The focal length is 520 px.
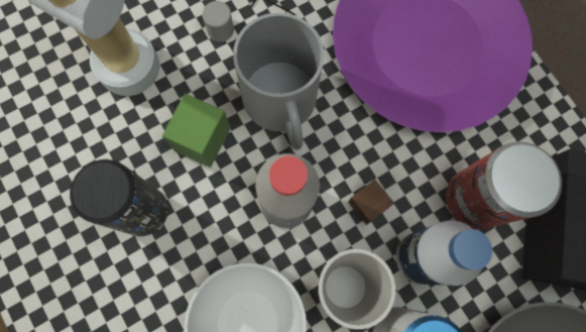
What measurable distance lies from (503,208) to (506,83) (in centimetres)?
19.2

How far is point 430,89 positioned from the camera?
1.919 feet

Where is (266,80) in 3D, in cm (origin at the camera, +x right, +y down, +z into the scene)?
(-2.9, -9.7, 58.4)

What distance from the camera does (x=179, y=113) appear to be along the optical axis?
20.11 inches

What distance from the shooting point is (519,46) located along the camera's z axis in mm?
581

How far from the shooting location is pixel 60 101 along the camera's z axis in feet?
1.897

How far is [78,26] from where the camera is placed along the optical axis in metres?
0.421

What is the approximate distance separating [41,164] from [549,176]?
501mm

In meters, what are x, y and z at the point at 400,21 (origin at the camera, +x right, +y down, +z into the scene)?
(0.126, -0.169, 0.602)

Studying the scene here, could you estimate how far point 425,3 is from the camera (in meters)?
0.607

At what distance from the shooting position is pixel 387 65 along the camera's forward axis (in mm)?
590

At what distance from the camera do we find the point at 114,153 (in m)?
0.567

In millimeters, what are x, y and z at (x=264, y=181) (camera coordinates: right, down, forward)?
(-24, 12, 440)

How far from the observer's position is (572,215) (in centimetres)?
47.9
